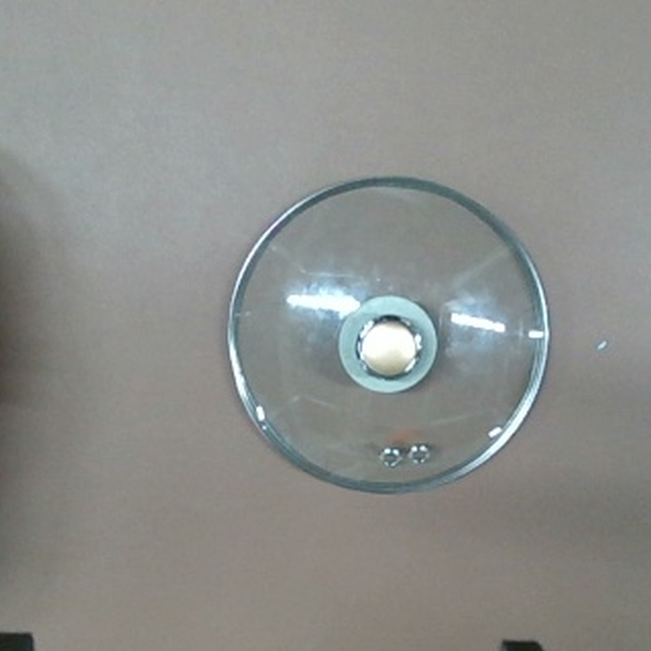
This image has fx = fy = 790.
Let me know whether the lid seen at (x=389, y=330) exceeds 0.1 m in width. Yes or no?
=> Yes
Estimate depth: the lid seen at (x=389, y=330). (in meters)
=> 0.558 m
